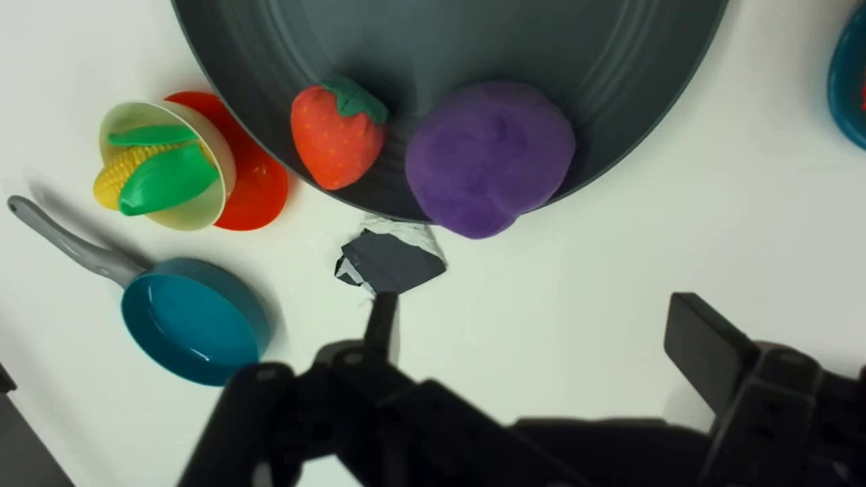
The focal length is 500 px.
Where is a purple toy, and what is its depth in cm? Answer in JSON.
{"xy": [488, 153], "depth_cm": 22.1}
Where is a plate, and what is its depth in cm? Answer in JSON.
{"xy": [500, 34], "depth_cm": 25.2}
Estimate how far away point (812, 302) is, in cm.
30.3
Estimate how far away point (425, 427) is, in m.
0.086
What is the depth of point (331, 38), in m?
0.267
